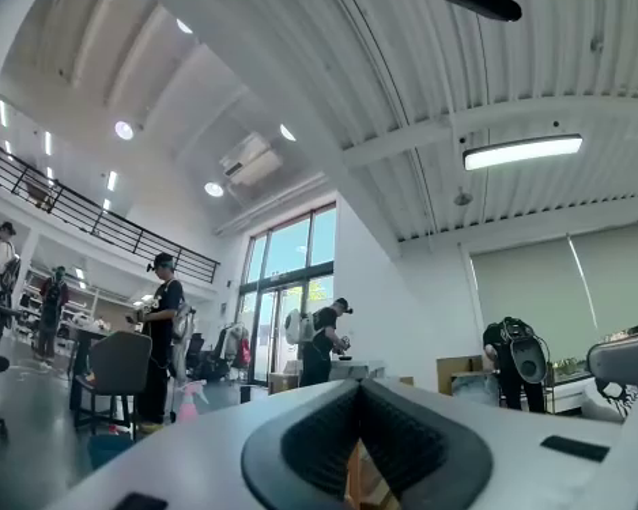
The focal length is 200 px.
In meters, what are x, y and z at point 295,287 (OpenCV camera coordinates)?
(-0.563, 0.771, 4.870)

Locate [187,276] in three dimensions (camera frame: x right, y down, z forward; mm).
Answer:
(-4117, 583, 5981)

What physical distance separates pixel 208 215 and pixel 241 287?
9.460ft

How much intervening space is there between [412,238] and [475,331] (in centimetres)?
177.4

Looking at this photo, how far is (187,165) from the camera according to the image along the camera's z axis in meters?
5.960

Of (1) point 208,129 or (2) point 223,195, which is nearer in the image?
(1) point 208,129

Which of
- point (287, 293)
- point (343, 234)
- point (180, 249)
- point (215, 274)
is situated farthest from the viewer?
point (215, 274)

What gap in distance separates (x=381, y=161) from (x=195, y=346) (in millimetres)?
5444

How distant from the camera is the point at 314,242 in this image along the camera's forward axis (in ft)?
17.004

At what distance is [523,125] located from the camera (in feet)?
3.907

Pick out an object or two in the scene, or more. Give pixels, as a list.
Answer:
- bottle [184, 403]

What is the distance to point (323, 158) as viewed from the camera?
5.845 ft

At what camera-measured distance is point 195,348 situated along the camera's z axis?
4.441 m

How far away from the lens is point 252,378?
4463 mm

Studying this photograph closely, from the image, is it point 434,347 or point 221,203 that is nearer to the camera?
point 434,347

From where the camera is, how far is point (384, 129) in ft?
5.434

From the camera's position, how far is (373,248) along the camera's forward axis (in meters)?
3.665

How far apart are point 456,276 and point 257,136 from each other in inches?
198.96
